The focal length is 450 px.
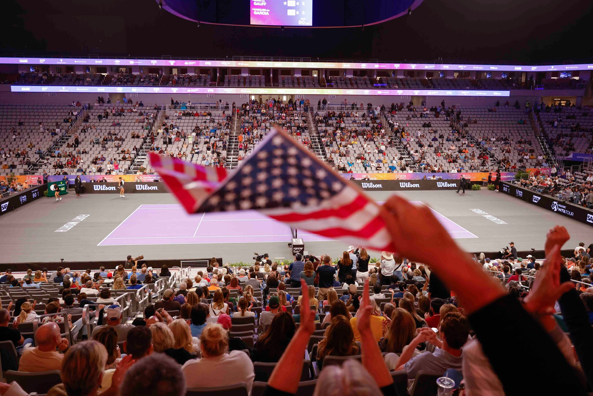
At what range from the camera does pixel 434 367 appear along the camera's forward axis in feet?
14.8

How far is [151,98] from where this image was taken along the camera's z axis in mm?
50415

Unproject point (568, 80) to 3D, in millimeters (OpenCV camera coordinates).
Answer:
(31920, -13696, 52458)

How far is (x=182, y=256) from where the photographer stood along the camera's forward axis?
20.6 m

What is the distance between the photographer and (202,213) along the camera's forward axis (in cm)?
176

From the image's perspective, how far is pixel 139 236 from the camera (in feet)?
77.8

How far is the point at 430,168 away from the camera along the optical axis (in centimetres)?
3908

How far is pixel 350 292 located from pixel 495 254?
444 inches

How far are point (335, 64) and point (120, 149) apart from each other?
24519 millimetres

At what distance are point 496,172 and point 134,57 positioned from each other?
38057 millimetres

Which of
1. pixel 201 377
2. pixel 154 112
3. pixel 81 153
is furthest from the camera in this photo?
pixel 154 112

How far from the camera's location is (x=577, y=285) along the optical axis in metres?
11.9

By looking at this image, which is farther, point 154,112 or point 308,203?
point 154,112

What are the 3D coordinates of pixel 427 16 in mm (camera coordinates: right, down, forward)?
(15712, -21759, 53859)

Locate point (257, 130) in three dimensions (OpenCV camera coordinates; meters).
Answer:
(-3.88, -6.67, 44.50)

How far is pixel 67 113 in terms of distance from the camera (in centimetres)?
4673

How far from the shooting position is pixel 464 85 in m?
52.4

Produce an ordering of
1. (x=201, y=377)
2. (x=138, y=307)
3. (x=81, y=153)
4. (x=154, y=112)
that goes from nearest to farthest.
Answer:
(x=201, y=377) < (x=138, y=307) < (x=81, y=153) < (x=154, y=112)

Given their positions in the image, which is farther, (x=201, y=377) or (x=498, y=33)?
(x=498, y=33)

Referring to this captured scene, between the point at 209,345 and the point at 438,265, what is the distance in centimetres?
314

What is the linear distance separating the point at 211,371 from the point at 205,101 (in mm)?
49306

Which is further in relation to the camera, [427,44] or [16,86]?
[427,44]

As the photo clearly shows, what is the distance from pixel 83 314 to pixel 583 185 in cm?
3310
